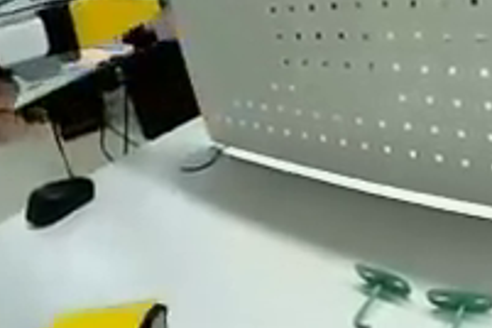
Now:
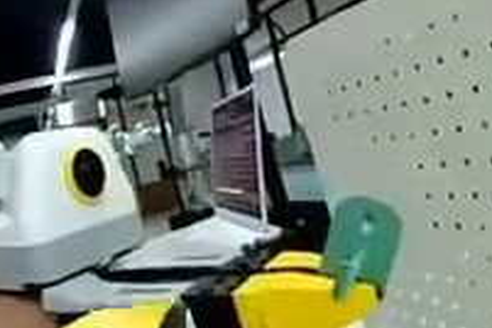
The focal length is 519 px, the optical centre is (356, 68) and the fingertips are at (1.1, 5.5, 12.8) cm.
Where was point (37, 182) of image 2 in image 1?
out of view
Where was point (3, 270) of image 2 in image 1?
out of view
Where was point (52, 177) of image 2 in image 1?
out of view
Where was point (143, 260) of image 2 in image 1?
[13, 6]
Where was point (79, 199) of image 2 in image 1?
out of view
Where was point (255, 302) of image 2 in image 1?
[83, 7]
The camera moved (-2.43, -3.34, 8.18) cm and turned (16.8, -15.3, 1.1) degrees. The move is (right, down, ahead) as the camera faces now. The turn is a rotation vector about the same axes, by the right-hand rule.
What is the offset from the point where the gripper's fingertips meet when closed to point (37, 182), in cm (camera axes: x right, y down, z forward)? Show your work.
Match in image 1: out of view, so can't triangulate
Estimated depth: about 18.3 cm
Right of the camera: about -13.3 cm
Down from the camera: about 4.8 cm
Offset = (right, down, depth) - fingertips = (-13.3, 4.8, 18.3) - (1.1, 5.5, 12.8) = (-14.4, -0.7, 5.5) cm
Would closing now pinch that exact spot? no
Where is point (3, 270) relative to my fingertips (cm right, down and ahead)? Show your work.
Match in image 1: out of view, so can't triangulate
Estimated depth: about 17.2 cm
Right of the camera: about -15.2 cm
Down from the camera: about 8.7 cm
Offset = (right, down, depth) - fingertips = (-15.2, 8.7, 17.2) - (1.1, 5.5, 12.8) = (-16.3, 3.2, 4.4) cm
Would closing now pinch that exact spot? no
